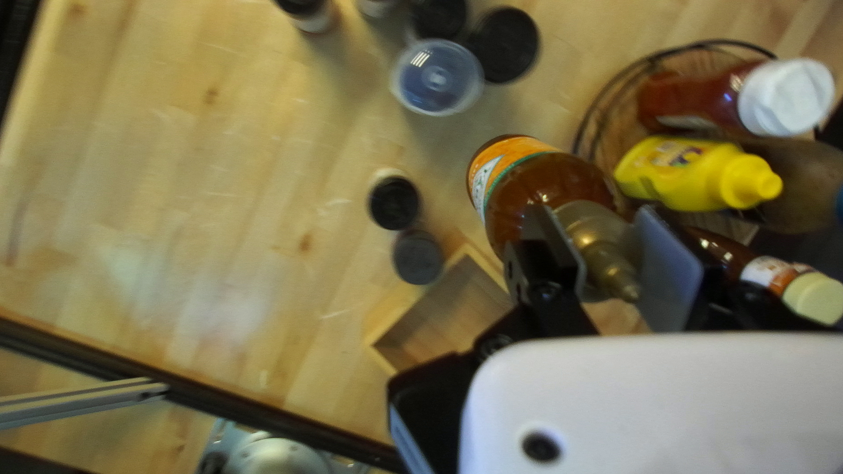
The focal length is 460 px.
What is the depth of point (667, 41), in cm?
47.3
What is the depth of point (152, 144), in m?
0.455
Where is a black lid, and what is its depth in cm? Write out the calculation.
Location: (502, 45)
Edges: (478, 59), (535, 26)
Size in the image = sqrt((535 - 478)^2 + (59 - 26)^2) = 66 px
True size: about 4.9 cm
Depth = focal length * true size / size in the image = 460 * 4.9 / 66 = 34.2 cm
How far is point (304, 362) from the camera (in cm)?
52.2
